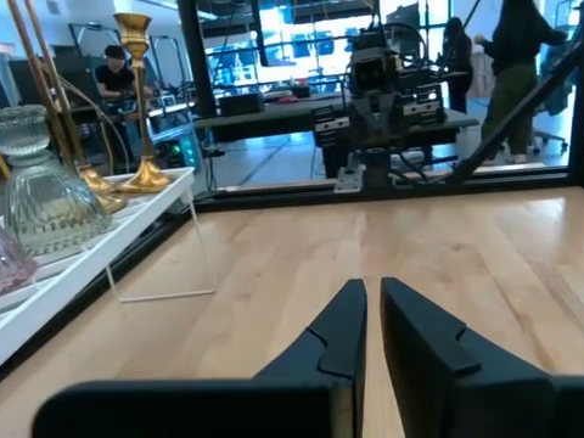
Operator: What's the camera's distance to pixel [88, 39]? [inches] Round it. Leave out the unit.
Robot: 192
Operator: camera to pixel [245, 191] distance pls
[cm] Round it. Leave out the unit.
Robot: 85
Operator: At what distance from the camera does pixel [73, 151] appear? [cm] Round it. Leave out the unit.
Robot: 40
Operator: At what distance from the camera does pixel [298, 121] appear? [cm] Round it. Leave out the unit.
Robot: 108
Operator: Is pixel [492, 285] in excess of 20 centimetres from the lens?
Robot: Yes.
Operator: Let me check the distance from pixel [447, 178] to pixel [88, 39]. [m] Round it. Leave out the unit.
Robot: 5.35
